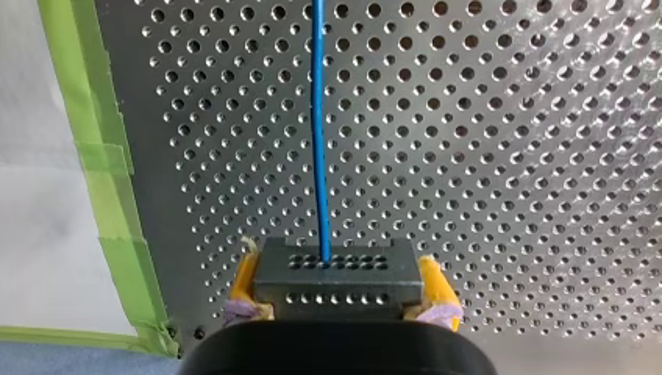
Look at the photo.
How far back from the lens is the dark grey connector block located at (338, 274) (inches)? Return JSON.
=> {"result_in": 4.5}
How far is the white sheet located at (39, 235) from me, looking through this camera (inches)? Return JSON.
=> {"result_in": 16.7}
Depth to the surface at (590, 125), please. Use inches. Return JSON.
=> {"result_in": 12.4}
What's the z-distance of the surface at (348, 28) from the camera (inches)? Return JSON.
=> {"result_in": 11.7}
